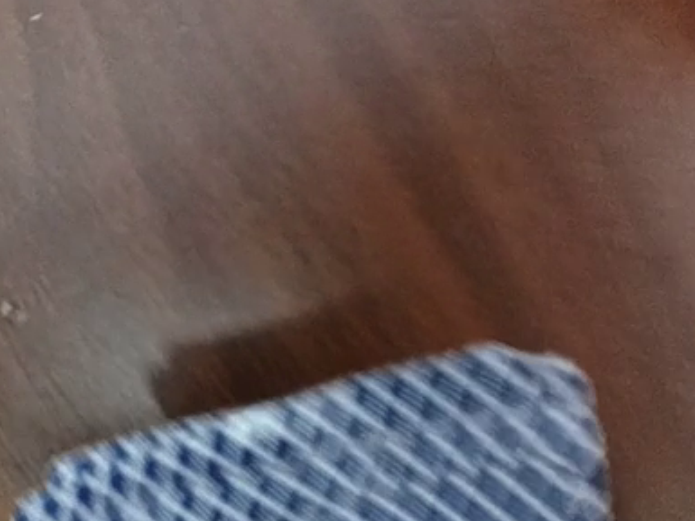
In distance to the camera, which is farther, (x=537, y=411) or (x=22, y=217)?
(x=22, y=217)

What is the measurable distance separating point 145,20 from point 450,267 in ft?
0.189

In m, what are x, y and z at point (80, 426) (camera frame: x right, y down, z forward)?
(-0.042, 0.025, 0.086)

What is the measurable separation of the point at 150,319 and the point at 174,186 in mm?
20

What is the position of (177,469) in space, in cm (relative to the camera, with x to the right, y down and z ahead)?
(-1.9, 2.3, 6.3)

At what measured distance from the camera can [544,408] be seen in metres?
0.060

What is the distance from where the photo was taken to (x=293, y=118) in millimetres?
83

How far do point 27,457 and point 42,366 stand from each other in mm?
16

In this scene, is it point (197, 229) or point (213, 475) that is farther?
point (197, 229)

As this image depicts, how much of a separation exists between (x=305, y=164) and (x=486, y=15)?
0.112 feet

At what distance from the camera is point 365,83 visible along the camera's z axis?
83 mm

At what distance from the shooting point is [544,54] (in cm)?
8.2

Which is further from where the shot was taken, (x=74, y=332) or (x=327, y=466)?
(x=74, y=332)

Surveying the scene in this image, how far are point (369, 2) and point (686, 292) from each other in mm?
64

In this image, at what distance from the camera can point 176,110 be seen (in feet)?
0.273

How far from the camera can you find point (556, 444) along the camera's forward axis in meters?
0.059

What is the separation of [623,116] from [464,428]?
0.053 m

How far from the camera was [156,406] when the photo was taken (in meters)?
0.086

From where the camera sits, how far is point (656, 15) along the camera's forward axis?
0.267ft

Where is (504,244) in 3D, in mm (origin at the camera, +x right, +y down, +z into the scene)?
(22, -3, 84)

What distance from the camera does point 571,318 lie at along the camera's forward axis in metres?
0.084
